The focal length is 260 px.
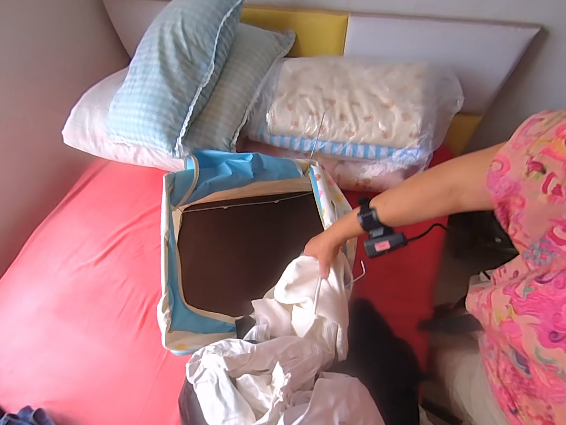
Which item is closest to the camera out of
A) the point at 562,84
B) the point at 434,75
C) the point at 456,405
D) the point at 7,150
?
the point at 456,405

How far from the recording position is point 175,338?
503 mm

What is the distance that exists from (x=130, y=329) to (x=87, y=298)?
0.208 metres

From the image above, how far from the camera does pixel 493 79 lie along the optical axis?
2.504 feet

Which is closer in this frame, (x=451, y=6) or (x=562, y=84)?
(x=451, y=6)

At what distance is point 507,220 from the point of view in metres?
0.318

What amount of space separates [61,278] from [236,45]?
941 mm

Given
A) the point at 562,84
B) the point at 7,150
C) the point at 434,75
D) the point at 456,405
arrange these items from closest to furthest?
the point at 456,405, the point at 434,75, the point at 562,84, the point at 7,150

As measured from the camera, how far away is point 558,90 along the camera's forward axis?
81.7cm

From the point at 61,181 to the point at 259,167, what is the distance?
3.115ft

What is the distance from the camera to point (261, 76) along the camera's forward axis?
0.796 metres

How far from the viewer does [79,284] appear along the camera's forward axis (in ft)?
2.750

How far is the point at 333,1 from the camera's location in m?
0.795

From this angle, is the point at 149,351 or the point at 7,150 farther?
the point at 7,150

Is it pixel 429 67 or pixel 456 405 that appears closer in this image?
pixel 456 405

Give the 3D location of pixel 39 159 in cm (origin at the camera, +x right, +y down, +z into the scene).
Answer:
(-95.2, -20.6, 99.8)

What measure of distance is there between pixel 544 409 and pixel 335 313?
0.297 meters

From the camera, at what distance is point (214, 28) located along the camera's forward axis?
2.298 ft

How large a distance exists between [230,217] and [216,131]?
1.009 ft

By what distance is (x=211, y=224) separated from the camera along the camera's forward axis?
90.3 cm

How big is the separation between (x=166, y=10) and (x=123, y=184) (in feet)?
1.948

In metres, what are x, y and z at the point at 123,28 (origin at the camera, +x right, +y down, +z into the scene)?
(-0.682, -0.784, 1.093)

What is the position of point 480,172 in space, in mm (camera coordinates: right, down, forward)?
(261, -53, 337)
